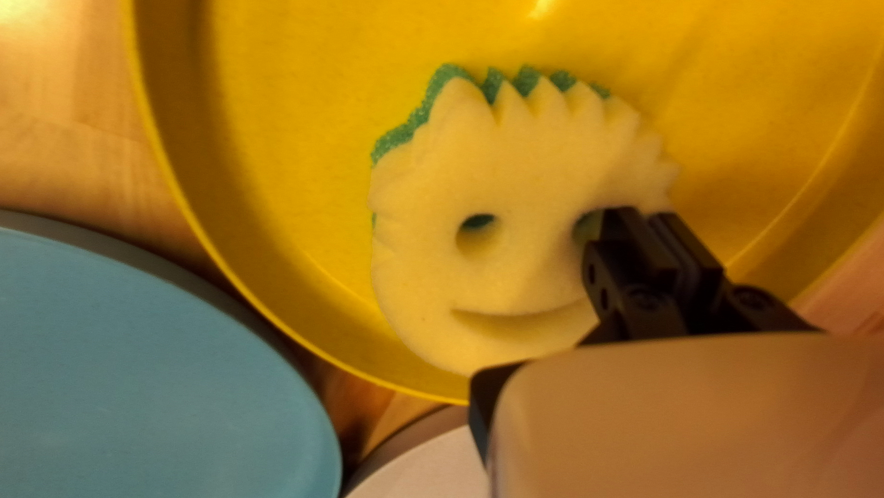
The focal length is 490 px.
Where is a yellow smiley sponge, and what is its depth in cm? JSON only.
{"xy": [520, 152], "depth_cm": 13.7}
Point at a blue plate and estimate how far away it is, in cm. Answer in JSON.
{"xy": [161, 405], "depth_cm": 21.4}
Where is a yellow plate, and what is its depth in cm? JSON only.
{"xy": [281, 80], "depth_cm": 14.7}
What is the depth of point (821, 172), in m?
0.187
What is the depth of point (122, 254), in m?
0.155
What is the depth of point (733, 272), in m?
0.209
